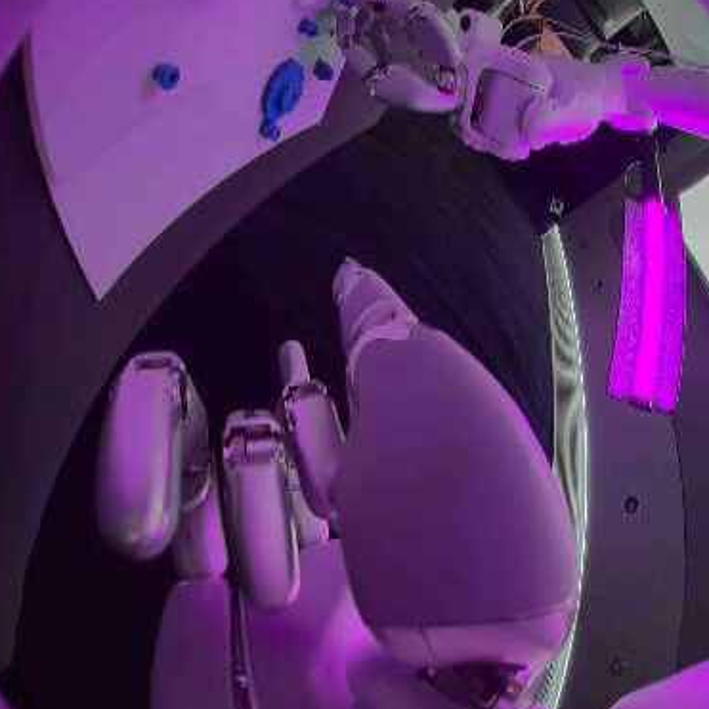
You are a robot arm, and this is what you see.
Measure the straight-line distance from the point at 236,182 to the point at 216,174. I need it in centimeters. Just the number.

7

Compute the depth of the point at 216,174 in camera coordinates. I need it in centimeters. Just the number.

25

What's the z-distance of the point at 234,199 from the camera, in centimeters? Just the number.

33

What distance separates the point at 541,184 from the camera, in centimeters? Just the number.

207

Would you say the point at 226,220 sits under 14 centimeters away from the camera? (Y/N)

N

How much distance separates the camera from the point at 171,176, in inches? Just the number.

7

